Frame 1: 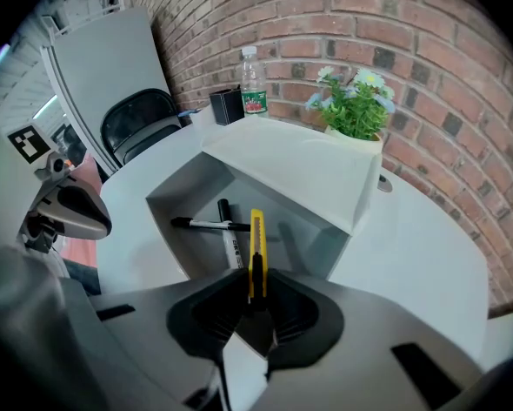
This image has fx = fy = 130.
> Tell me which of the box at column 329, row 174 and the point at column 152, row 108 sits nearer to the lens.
The box at column 329, row 174
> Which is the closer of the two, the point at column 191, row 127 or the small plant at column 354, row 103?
The small plant at column 354, row 103
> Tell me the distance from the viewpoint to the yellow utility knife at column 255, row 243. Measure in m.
~0.128 metres
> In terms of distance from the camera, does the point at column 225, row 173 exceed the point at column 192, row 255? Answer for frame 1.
Yes
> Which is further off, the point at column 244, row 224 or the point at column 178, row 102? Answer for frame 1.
The point at column 178, row 102
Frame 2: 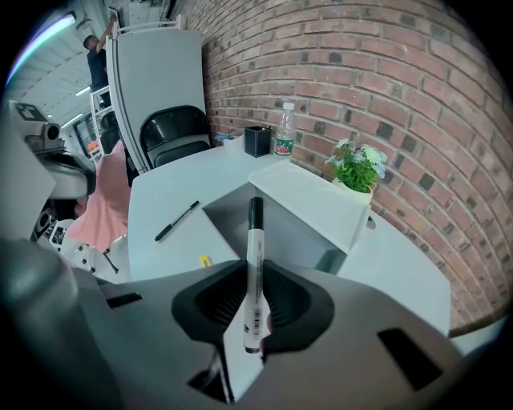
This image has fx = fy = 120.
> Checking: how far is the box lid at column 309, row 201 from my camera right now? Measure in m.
~0.221 metres
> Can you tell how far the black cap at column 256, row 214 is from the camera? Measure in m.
~0.127 metres
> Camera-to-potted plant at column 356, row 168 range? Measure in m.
~0.228 metres
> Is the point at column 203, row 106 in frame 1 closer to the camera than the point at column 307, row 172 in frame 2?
No
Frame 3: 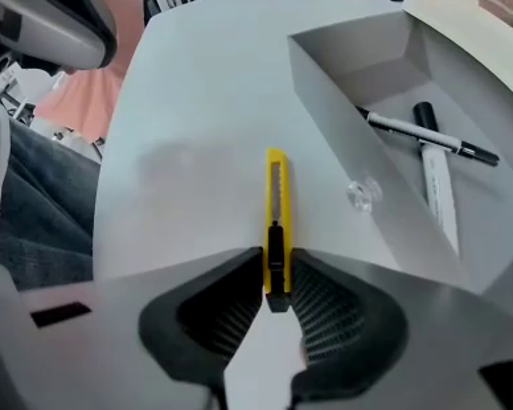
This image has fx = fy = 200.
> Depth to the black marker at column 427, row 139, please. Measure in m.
~0.096 metres
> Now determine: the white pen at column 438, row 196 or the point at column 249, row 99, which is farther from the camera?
The point at column 249, row 99
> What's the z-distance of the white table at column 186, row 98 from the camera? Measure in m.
~0.187 metres
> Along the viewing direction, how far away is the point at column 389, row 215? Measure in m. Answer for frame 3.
~0.093 metres
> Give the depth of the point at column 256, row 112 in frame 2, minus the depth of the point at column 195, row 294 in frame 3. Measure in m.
0.434 metres
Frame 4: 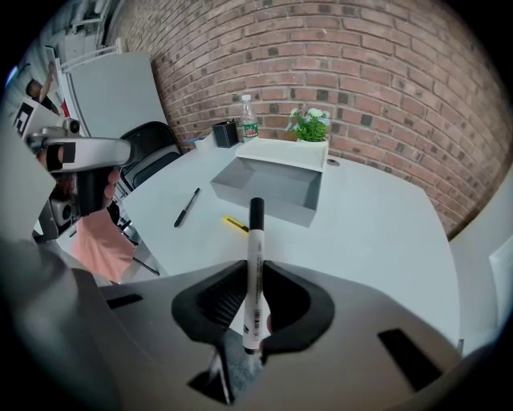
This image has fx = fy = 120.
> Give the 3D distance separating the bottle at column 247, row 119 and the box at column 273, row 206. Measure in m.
~0.395 metres
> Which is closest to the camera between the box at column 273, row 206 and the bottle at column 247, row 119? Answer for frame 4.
The box
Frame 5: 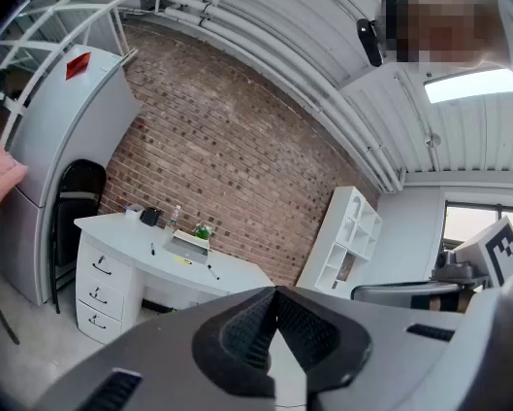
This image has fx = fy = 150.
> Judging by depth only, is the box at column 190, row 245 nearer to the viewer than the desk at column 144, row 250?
No
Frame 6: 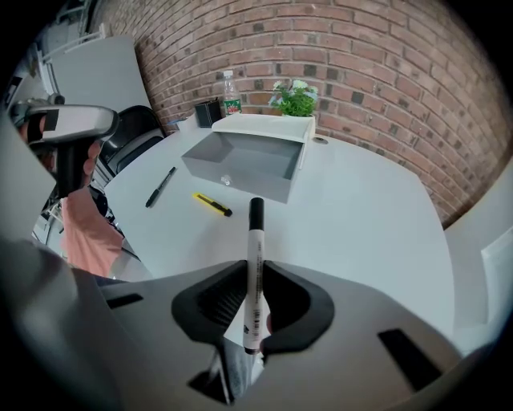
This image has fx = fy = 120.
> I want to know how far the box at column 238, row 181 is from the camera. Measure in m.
~0.214 metres
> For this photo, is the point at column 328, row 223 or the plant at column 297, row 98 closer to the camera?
The point at column 328, row 223
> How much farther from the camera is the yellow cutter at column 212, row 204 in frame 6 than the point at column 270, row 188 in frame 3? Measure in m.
0.073 metres
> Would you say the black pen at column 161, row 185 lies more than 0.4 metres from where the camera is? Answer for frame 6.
No
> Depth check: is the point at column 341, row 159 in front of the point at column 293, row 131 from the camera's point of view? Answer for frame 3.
Yes
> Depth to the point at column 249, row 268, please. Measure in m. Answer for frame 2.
~0.105 metres
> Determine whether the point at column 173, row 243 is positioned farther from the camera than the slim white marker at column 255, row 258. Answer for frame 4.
Yes
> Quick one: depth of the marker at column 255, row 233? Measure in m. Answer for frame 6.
~0.122 metres
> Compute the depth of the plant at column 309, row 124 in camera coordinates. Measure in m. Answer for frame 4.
~0.334 metres
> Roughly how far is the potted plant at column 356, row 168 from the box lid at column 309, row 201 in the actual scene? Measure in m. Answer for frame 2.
~0.152 metres
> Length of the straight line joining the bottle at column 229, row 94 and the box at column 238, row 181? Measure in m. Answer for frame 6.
~0.389 metres
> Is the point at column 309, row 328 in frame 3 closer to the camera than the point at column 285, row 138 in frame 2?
Yes
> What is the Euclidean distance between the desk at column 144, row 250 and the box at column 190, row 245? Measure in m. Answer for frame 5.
~0.331 metres
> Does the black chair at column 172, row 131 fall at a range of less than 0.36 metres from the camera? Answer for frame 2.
No
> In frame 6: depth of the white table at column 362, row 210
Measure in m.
~0.193 metres
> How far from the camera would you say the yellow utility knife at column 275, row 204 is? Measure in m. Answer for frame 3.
~0.130 metres
